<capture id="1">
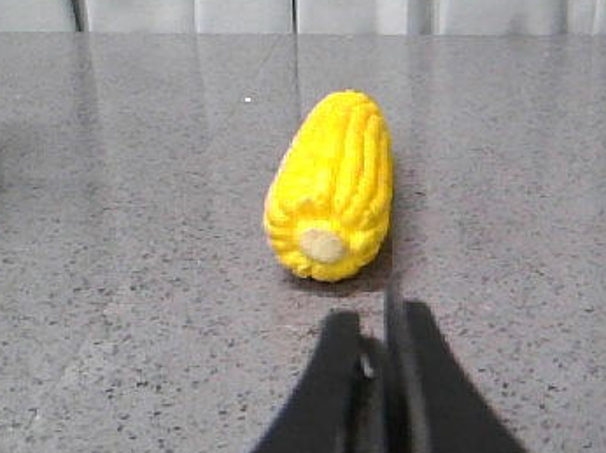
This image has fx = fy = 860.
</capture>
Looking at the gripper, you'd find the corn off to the left in this shot.
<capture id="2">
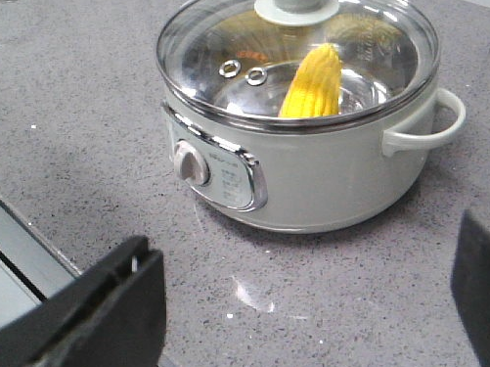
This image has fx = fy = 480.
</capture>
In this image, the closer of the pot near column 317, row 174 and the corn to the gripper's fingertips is the pot.
